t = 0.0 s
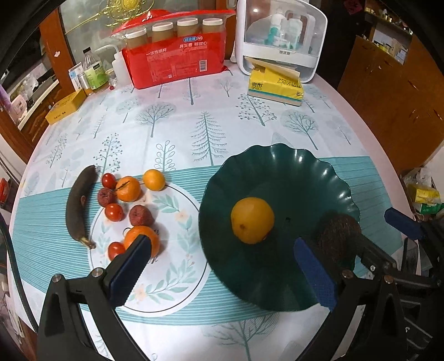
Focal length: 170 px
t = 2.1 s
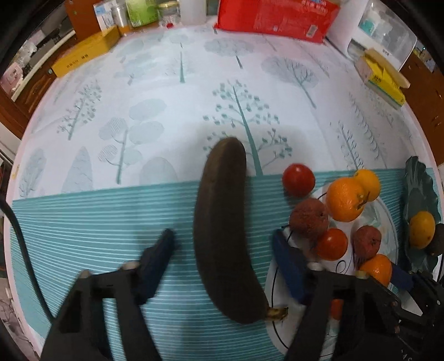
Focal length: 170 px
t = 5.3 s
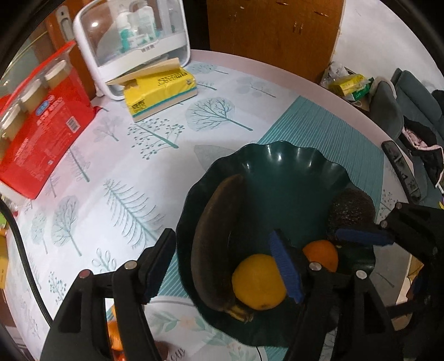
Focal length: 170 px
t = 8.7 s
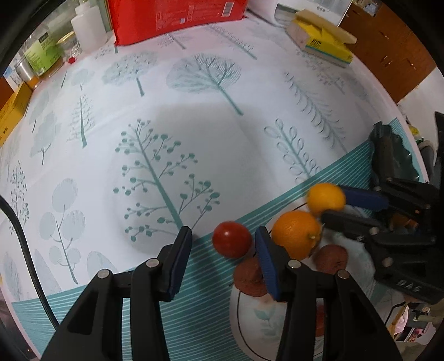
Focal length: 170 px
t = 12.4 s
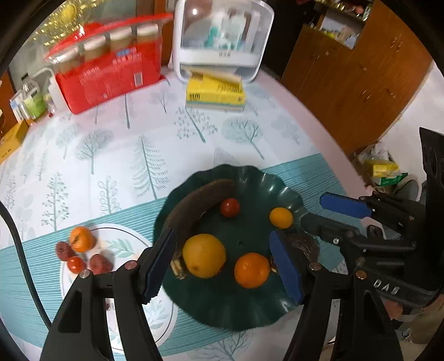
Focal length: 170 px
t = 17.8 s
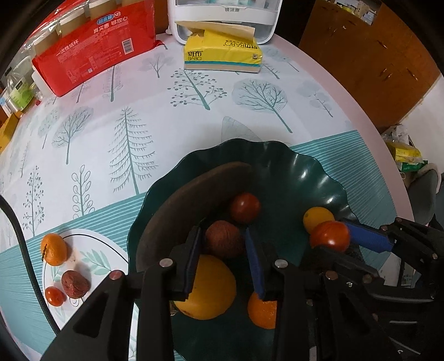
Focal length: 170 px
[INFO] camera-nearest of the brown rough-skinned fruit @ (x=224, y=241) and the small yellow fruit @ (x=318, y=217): The brown rough-skinned fruit.
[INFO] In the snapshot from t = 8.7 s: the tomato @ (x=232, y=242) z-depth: 4 inches.
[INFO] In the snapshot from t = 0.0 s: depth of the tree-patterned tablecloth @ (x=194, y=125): 13 inches.
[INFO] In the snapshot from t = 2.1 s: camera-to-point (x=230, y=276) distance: 3 inches.
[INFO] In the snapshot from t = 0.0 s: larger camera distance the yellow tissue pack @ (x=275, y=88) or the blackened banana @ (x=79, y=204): The yellow tissue pack.
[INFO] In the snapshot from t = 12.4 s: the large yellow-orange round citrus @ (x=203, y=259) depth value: 7 inches.
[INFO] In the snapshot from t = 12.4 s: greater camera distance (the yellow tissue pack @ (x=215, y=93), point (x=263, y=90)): Point (x=263, y=90).
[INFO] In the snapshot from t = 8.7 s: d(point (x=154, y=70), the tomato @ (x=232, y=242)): 9 inches.
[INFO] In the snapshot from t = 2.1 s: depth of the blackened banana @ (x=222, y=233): 4 inches.
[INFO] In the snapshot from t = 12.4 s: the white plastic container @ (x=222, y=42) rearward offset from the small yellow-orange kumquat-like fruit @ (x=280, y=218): 4 inches.
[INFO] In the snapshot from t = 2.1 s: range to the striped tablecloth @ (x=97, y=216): 5 inches.
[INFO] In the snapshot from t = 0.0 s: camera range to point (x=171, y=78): 16 inches.
